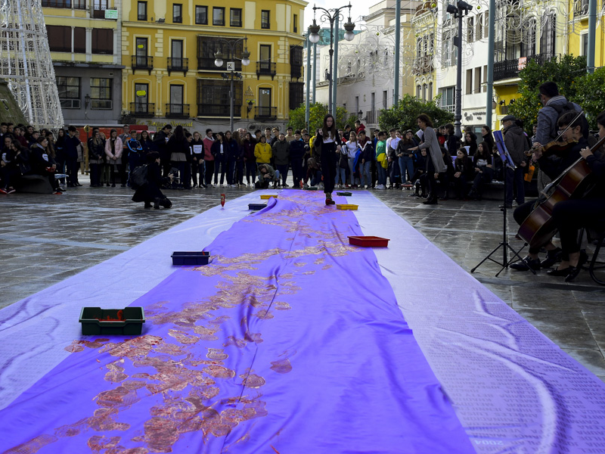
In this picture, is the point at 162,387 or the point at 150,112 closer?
the point at 162,387

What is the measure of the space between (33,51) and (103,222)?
28.5 metres

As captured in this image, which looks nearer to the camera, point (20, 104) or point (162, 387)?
point (162, 387)

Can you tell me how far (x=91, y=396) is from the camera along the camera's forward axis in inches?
148

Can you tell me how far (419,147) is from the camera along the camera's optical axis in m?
16.2

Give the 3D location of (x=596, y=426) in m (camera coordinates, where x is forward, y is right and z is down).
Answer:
(3.45, 1.30, 0.89)

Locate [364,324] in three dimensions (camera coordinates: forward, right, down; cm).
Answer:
(525, 41, 65)

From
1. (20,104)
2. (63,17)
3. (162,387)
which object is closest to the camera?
(162,387)

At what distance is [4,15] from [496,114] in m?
25.9

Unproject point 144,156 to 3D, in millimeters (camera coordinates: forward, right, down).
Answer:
(22907, -4564, -2040)

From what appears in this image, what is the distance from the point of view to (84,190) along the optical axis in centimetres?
2157

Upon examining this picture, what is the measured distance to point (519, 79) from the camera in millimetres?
38688

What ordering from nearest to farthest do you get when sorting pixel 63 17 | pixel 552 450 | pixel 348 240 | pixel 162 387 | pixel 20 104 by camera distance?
pixel 552 450, pixel 162 387, pixel 348 240, pixel 20 104, pixel 63 17

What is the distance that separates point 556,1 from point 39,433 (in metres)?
34.1

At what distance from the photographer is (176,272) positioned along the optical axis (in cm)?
722

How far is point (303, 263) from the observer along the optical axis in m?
7.77

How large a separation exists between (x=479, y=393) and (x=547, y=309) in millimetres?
2348

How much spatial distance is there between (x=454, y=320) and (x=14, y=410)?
302cm

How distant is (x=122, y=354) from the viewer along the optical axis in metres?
4.46

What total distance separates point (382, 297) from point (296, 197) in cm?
1119

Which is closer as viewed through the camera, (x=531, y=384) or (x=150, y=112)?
(x=531, y=384)

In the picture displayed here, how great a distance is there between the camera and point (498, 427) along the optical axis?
3.42 meters

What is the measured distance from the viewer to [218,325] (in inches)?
202
